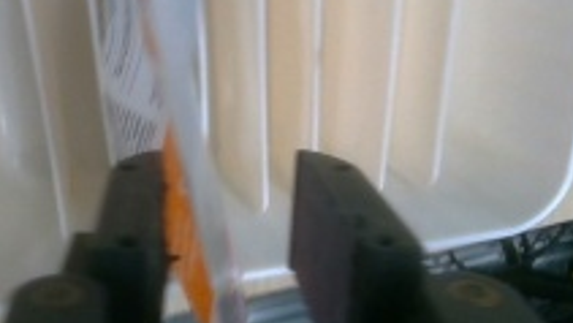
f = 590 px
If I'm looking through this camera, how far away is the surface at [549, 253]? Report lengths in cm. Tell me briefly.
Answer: From the viewpoint of this photo, the surface at [549, 253] is 159.4 centimeters away.
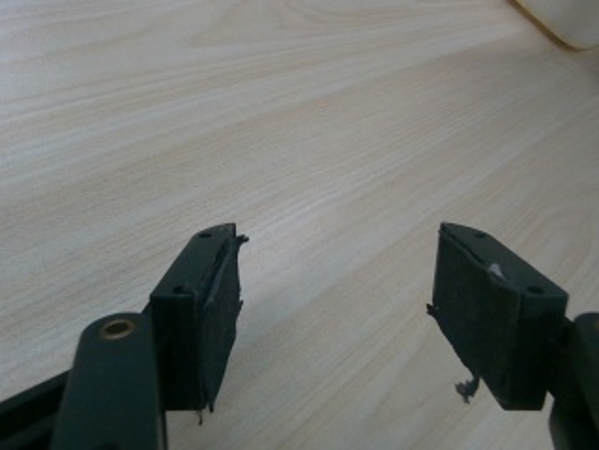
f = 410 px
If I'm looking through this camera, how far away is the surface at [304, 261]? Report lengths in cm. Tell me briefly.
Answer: From the viewpoint of this photo, the surface at [304, 261] is 15.2 centimeters away.
